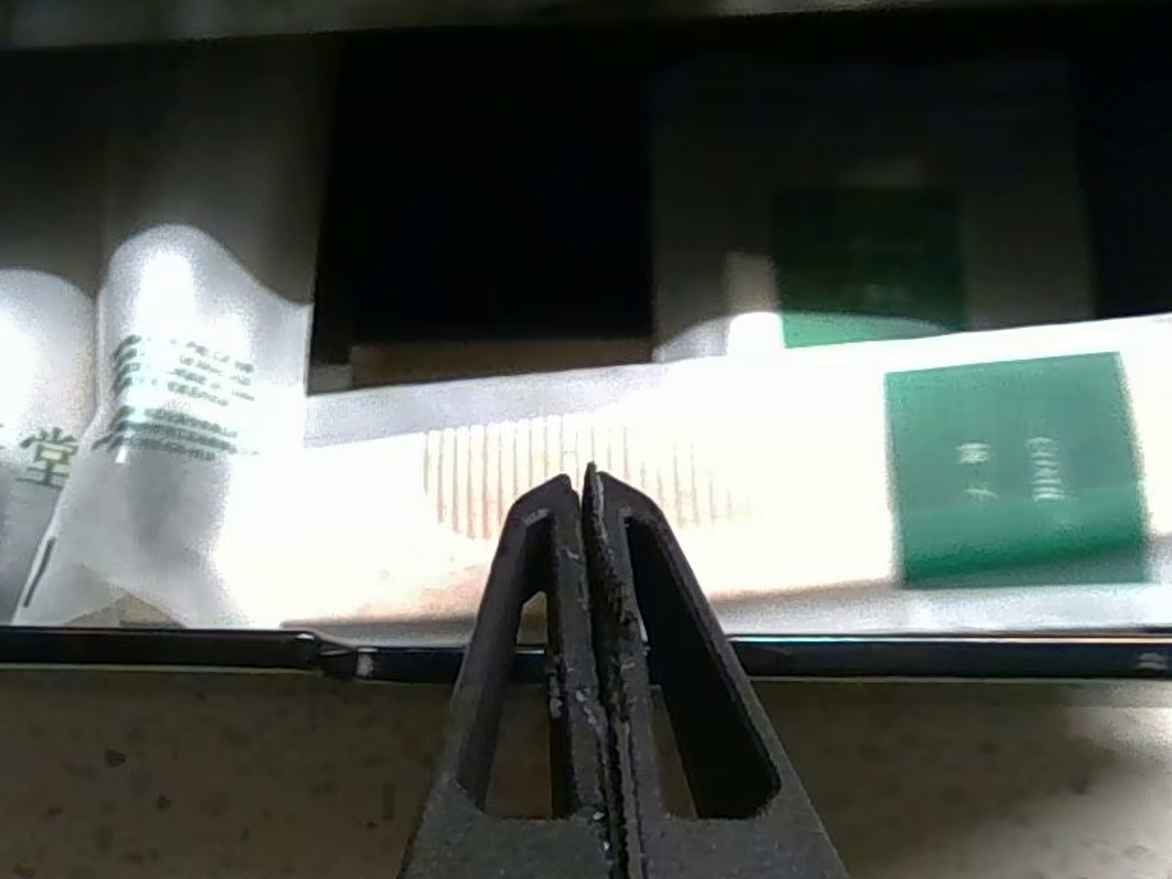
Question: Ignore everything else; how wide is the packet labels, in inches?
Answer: It measures about 1 inch.

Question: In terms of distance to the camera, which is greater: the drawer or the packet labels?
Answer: Probably the drawer.

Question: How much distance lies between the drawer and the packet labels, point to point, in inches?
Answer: About 4 inches apart.

